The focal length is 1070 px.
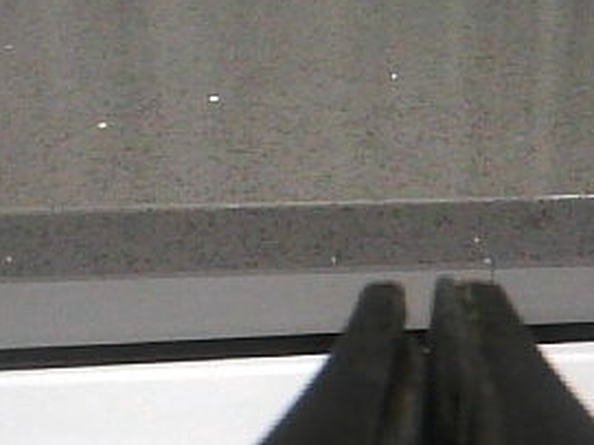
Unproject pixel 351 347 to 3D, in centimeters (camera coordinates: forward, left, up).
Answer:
(11.0, -0.6, -1.3)

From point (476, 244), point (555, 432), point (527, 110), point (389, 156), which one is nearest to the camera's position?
point (555, 432)

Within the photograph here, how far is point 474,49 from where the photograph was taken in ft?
2.620

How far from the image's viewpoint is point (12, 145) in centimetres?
66.5

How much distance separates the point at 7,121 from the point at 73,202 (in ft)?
0.422

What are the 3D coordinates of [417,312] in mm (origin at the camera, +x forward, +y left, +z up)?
(614, -68, -51)

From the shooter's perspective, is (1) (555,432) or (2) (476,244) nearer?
(1) (555,432)

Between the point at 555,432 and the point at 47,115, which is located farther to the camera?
the point at 47,115

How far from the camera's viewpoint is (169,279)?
1.997 ft

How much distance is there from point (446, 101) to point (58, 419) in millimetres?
306

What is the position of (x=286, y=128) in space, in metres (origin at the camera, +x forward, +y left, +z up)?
(0.677, 0.007, 0.059)

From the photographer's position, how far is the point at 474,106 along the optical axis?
69.7 cm

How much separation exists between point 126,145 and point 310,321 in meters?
0.152

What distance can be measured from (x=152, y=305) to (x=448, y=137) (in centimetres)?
20.0

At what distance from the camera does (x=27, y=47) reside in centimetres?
82.5

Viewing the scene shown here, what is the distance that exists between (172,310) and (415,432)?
1.731 ft

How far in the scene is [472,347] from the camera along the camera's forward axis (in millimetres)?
103

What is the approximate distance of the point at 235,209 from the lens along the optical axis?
22.99 inches

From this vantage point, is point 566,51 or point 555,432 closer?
point 555,432

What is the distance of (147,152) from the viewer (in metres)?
0.649

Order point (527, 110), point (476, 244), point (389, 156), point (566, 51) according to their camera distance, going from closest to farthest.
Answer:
point (476, 244)
point (389, 156)
point (527, 110)
point (566, 51)

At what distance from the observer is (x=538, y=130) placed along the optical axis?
661mm

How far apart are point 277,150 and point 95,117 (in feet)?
0.420
